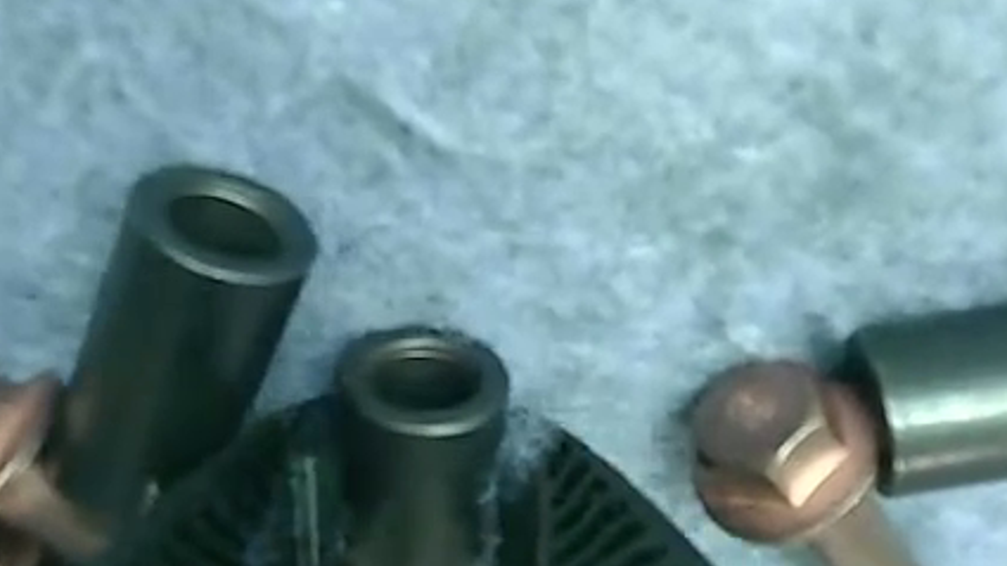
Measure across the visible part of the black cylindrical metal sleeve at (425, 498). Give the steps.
Actual size ≈ 1.4 cm
Edges: (348, 497), (487, 499)
Apparent size = √((487 - 348)² + (499 - 497)²) = 139 px
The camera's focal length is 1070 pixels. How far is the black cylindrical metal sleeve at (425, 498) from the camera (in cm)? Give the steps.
Distance from the camera = focal length × actual size / apparent size = 1070 × 1.4 / 139 = 10.8 cm
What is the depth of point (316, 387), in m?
0.12
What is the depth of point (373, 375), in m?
0.11
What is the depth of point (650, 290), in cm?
11.3
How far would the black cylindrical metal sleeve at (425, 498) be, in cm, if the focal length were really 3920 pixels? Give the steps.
Distance from the camera = focal length × actual size / apparent size = 3920 × 1.4 / 139 = 39.5 cm
